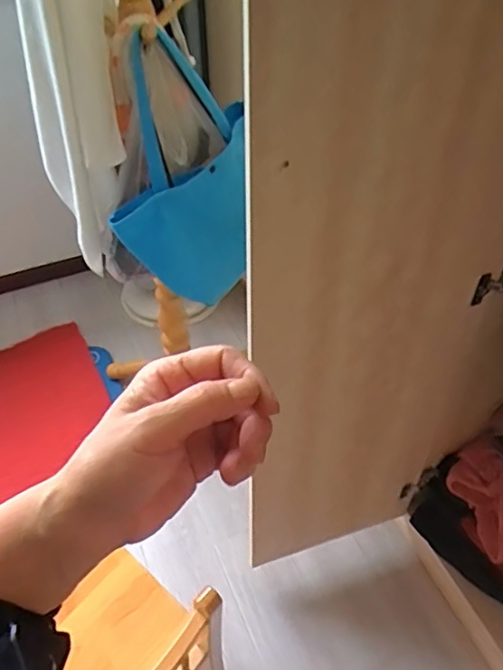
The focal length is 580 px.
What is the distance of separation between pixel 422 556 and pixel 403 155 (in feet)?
3.23

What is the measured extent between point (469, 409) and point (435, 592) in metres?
0.43

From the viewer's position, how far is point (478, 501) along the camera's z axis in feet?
3.93

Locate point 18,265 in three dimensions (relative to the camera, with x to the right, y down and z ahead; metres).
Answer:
(-0.738, -0.221, 1.821)

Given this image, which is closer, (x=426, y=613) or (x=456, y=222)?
(x=456, y=222)

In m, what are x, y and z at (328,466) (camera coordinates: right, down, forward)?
(0.146, 0.248, 1.101)

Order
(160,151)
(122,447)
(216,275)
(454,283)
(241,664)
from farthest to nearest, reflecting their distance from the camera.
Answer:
(241,664), (216,275), (160,151), (454,283), (122,447)

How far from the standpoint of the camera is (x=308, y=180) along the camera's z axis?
620 millimetres

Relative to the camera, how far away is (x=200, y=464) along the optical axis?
1.148ft

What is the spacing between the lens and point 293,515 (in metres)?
1.20

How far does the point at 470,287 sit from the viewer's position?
848 mm

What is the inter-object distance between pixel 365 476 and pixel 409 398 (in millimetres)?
232

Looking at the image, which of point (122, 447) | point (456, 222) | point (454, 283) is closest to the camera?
point (122, 447)

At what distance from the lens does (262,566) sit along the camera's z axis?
133.8cm

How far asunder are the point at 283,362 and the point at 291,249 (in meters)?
0.20

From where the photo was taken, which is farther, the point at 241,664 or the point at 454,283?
the point at 241,664

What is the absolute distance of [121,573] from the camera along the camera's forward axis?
1.07 meters

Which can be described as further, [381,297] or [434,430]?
[434,430]

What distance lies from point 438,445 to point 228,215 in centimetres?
63.2

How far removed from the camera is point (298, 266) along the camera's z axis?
0.70 m

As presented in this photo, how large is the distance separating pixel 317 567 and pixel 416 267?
2.753ft

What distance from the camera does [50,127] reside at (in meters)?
0.95

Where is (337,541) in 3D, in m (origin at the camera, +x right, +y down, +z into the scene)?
(0.200, 0.478, 1.347)
